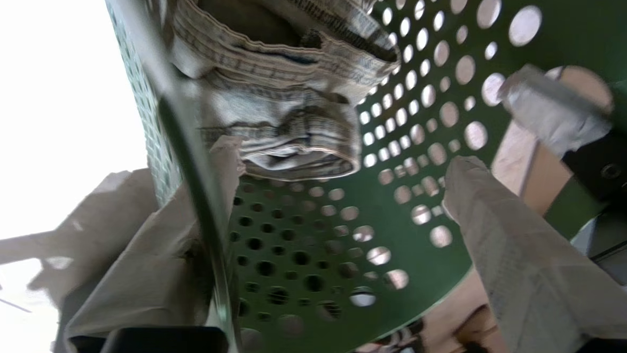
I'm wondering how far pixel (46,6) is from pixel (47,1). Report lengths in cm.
0.5 centimetres.

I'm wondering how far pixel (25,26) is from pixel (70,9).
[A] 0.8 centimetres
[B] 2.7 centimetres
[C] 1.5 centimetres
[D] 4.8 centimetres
D

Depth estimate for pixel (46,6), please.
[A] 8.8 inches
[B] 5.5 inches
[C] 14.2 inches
C

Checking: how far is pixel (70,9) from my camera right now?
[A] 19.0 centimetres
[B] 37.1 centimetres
B

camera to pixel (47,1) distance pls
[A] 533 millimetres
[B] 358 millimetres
B

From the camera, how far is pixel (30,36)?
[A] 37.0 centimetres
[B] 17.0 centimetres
A

